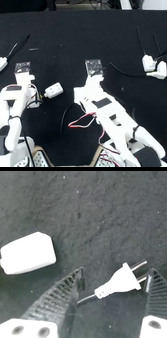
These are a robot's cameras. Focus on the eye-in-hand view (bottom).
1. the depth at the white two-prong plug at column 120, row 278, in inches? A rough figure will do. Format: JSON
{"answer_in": 5}
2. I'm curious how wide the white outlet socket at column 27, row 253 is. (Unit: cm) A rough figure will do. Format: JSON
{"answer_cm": 3}
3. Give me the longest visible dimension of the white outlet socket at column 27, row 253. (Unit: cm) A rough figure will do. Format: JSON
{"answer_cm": 6}
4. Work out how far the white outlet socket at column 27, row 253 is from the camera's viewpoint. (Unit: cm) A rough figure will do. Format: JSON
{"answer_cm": 15}
